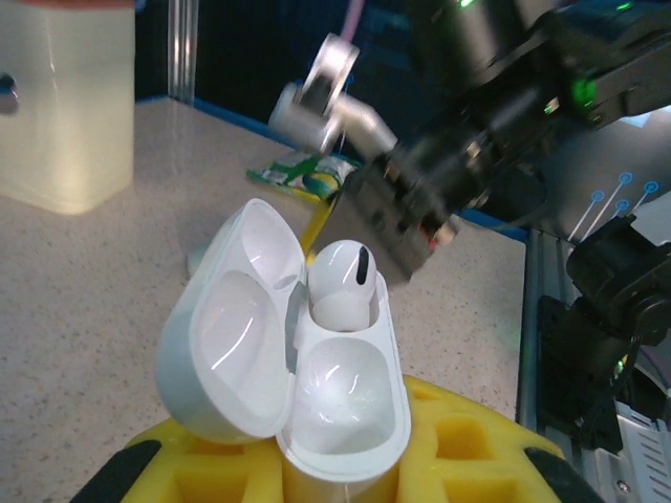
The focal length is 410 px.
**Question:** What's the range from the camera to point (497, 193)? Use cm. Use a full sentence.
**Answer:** Point (497, 193) lies at roughly 68.7 cm from the camera.

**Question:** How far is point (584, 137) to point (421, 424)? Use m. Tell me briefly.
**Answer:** Straight-line distance, point (584, 137) to point (421, 424): 0.670 m.

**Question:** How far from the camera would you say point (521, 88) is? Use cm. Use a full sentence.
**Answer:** The range from the camera to point (521, 88) is 23.9 cm.

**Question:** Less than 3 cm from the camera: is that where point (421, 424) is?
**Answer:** No.

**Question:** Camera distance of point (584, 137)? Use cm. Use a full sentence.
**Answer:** Seen from the camera, point (584, 137) lies at a depth of 59.9 cm.

